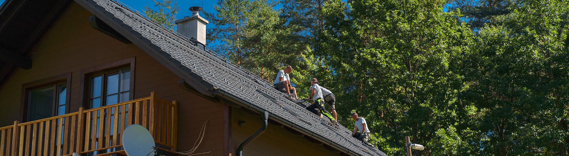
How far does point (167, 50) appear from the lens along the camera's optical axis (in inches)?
428

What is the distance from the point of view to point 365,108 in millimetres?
29016

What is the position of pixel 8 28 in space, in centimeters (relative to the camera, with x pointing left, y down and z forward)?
(590, -106, 1281)

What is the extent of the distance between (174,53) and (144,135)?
212 centimetres

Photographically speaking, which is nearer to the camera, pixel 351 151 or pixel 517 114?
pixel 351 151

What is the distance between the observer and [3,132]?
37.4ft

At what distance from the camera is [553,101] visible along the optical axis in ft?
85.8

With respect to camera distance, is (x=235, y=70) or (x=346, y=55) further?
(x=346, y=55)

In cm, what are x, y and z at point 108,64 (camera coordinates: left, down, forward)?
(355, -28, 1205)

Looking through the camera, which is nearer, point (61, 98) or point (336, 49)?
point (61, 98)

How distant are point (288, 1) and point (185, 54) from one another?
30078mm

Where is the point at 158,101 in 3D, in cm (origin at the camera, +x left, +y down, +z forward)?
(214, 39, 1014)

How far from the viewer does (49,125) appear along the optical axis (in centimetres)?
1079

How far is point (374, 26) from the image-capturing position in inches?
1264

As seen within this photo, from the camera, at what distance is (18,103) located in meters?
12.9

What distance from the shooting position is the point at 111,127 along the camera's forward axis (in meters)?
11.2

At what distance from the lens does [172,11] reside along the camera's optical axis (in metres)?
40.2

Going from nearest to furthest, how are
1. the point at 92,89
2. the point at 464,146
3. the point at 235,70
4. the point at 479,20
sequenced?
the point at 92,89, the point at 235,70, the point at 464,146, the point at 479,20

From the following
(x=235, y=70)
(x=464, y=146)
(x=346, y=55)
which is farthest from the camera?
(x=346, y=55)

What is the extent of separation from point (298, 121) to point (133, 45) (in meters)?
3.64

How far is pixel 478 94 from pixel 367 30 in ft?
22.9

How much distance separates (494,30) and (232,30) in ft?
56.9

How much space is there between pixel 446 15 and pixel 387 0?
3.14 metres
